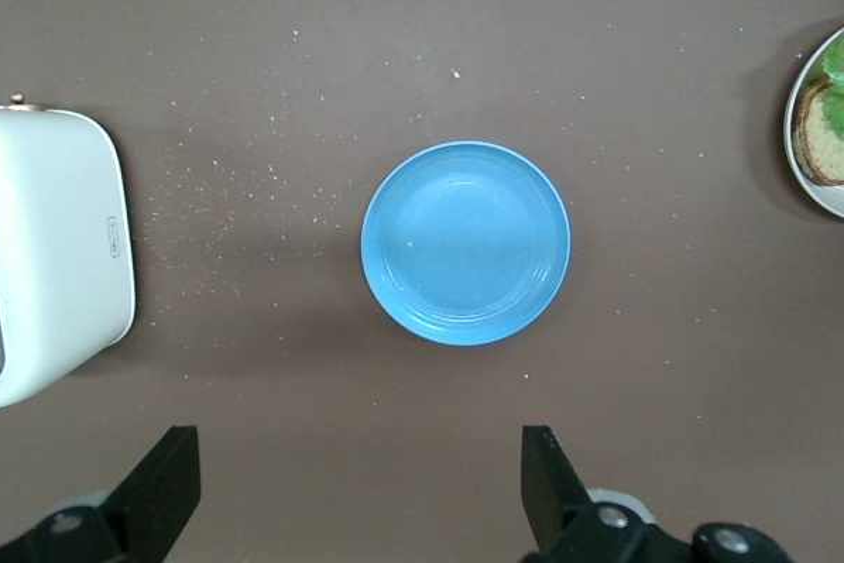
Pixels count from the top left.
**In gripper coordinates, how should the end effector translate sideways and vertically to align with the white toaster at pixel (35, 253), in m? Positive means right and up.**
(-0.251, 0.025)

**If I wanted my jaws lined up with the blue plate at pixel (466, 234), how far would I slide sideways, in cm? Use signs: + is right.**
7.7

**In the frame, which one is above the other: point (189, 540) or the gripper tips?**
the gripper tips

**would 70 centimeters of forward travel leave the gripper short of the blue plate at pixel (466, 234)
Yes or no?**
no

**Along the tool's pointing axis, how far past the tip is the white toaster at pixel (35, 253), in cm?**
23.0

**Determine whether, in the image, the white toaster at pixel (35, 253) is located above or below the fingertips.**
above

